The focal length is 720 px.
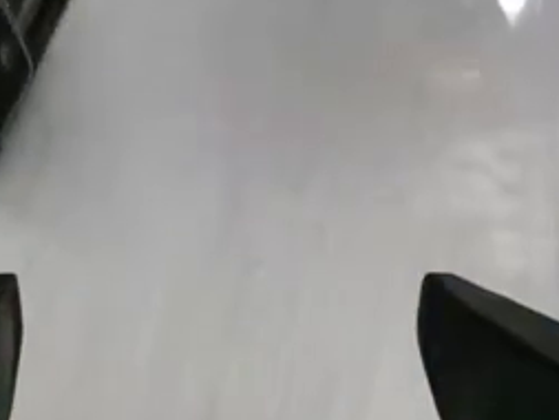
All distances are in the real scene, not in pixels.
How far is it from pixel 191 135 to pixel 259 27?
65 mm

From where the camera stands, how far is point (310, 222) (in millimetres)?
266

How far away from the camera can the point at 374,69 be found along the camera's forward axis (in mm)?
304

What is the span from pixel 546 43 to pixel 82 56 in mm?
193

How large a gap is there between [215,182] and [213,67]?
2.28 inches

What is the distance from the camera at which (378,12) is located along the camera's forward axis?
1.054ft

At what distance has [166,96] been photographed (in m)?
0.294

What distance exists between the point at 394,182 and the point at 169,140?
0.285 feet

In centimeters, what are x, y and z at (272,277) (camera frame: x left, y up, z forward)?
(0.3, -2.3, 25.4)

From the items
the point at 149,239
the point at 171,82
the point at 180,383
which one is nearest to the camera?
the point at 180,383

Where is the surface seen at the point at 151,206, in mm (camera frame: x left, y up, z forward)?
(48, 1, 266)

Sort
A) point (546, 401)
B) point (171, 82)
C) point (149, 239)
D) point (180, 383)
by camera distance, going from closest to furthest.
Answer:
1. point (546, 401)
2. point (180, 383)
3. point (149, 239)
4. point (171, 82)

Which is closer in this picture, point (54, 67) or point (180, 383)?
point (180, 383)

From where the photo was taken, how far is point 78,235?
258 mm

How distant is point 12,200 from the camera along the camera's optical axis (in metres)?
0.265

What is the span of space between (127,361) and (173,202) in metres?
0.063

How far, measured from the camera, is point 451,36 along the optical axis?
12.38 inches

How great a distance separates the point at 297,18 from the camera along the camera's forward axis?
31.8cm

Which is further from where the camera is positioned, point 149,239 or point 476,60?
point 476,60

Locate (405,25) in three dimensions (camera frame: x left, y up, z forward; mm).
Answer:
(-52, 79, 318)

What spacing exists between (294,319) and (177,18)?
149 mm

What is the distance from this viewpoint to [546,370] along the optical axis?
82 millimetres
